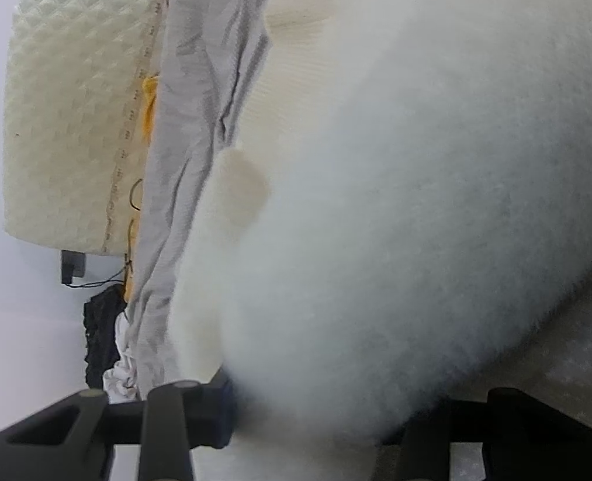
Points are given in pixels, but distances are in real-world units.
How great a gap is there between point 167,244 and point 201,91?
29.0 cm

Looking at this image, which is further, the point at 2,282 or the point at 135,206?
the point at 2,282

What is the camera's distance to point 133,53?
36.10 inches

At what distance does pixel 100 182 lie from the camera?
110.9 centimetres

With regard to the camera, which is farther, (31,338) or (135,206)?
(31,338)

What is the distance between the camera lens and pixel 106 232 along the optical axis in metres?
1.217

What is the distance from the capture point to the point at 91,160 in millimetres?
1066

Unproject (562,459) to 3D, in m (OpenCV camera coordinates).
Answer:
(0.044, 0.035, 0.055)

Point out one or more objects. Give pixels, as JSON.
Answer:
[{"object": "garment", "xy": [463, 182]}]

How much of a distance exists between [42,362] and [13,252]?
0.429 meters

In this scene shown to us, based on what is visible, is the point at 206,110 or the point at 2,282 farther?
the point at 2,282

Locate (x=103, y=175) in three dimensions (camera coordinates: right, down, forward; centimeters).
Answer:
(-52.7, -18.4, 109.8)

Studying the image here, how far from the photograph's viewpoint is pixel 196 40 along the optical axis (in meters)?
0.656

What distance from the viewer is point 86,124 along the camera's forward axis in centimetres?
100.1

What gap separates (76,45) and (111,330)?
3.059 feet

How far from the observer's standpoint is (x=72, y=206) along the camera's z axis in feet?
3.752

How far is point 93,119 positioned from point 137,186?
0.223 m

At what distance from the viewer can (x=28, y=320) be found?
147.0 cm
